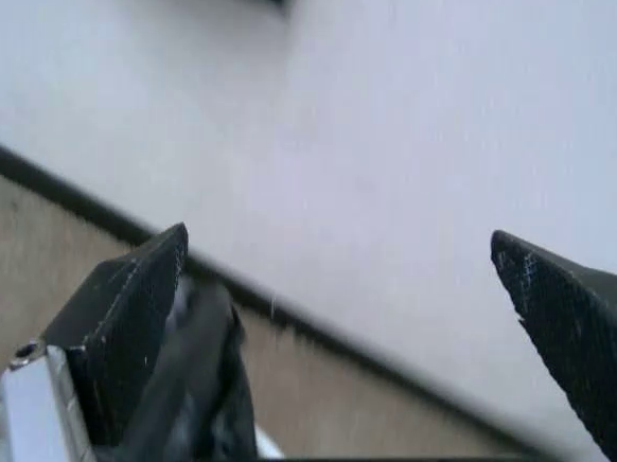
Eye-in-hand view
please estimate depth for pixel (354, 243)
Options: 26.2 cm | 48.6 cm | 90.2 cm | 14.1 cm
48.6 cm

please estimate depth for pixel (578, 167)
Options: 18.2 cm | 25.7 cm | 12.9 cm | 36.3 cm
36.3 cm

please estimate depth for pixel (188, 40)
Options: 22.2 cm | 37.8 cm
37.8 cm

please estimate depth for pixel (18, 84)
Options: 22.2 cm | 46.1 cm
46.1 cm

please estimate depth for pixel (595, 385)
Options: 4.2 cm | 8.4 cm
8.4 cm

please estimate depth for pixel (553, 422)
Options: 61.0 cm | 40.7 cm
61.0 cm

